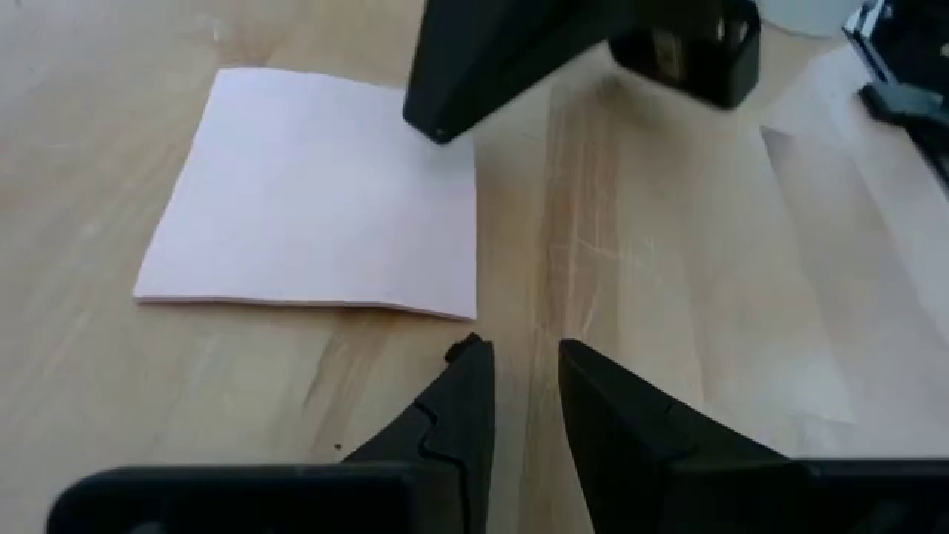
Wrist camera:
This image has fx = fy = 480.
Q: where's the note at pixel (321, 193) from the tool tip, lateral vertical and depth
(A) 5.0 cm to the left; 3.3 cm up; 2.4 cm forward
(B) 5.0 cm to the right; 3.3 cm up; 2.4 cm forward
(C) 5.0 cm to the right; 3.3 cm down; 2.4 cm forward
(D) 5.0 cm to the left; 3.3 cm down; 2.4 cm forward
A: A
